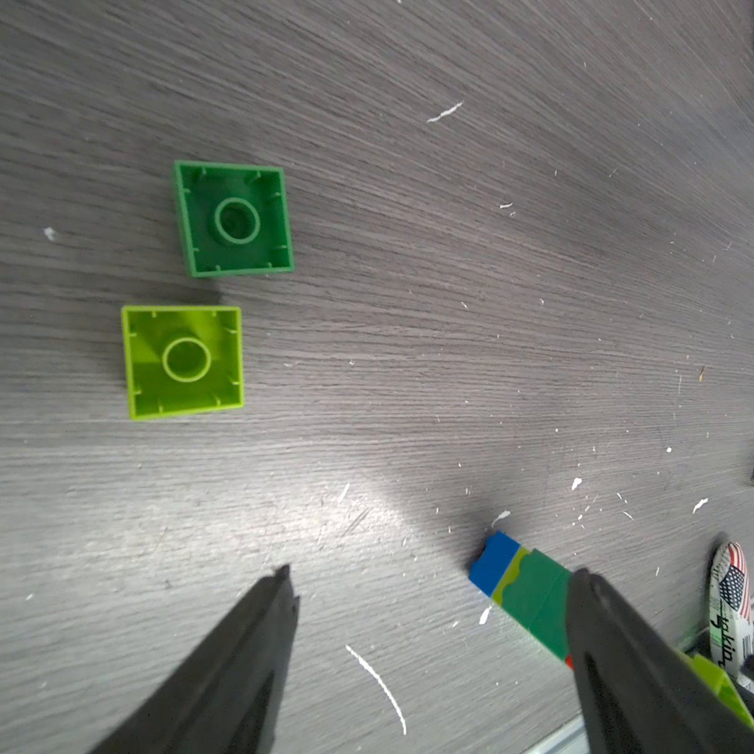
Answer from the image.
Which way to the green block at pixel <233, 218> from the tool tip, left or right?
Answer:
Left
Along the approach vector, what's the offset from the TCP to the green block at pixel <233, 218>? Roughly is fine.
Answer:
8 centimetres
